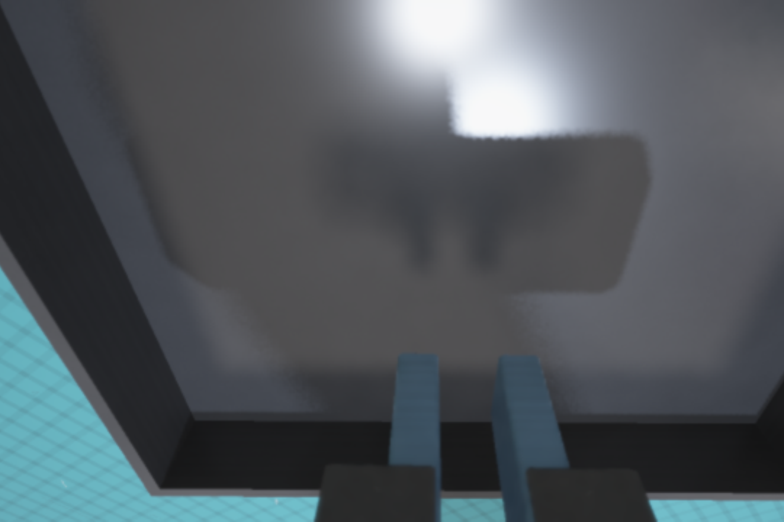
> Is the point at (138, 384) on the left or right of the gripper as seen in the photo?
left
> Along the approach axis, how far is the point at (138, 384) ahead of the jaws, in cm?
1.7 cm
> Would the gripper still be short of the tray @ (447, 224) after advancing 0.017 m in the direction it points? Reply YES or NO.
YES
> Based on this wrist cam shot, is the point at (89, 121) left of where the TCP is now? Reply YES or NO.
YES
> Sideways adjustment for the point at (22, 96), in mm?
left by 101 mm
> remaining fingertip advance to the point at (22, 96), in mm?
26 mm
